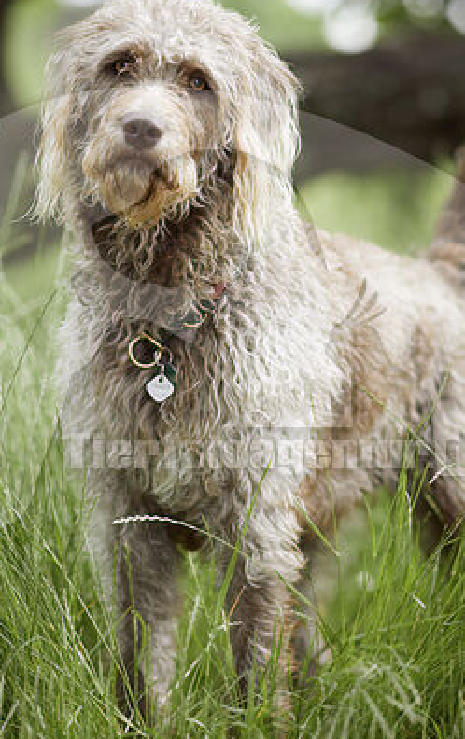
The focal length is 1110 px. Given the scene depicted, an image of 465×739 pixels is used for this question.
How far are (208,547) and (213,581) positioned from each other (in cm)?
10

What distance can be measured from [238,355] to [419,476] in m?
0.71

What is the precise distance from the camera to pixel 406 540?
2805 mm

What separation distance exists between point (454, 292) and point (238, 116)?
4.16ft

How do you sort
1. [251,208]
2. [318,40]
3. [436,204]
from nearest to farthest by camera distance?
[251,208] < [436,204] < [318,40]

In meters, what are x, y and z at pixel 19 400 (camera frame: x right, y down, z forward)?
(-0.58, 0.08, 3.04)

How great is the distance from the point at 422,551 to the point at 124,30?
1.51 m

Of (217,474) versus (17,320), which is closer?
(217,474)

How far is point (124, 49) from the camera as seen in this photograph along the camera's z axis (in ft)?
7.92

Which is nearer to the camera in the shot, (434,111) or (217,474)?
(217,474)

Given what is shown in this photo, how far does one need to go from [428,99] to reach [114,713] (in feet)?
7.13

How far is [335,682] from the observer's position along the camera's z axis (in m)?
2.59

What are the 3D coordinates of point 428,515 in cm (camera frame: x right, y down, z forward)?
(53, 39, 302)

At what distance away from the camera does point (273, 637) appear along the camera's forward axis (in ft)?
9.40

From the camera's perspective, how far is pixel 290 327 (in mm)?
2749

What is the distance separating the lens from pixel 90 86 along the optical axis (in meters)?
2.51

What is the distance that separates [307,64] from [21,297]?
1.16 metres

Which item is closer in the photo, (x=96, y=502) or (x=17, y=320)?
(x=96, y=502)

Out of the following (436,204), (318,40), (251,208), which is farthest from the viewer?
(318,40)

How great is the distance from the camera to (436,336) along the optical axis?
10.9ft

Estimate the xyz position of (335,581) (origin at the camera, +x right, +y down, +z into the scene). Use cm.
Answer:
(28, 58, 307)

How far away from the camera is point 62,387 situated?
9.36ft

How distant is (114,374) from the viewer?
8.90ft
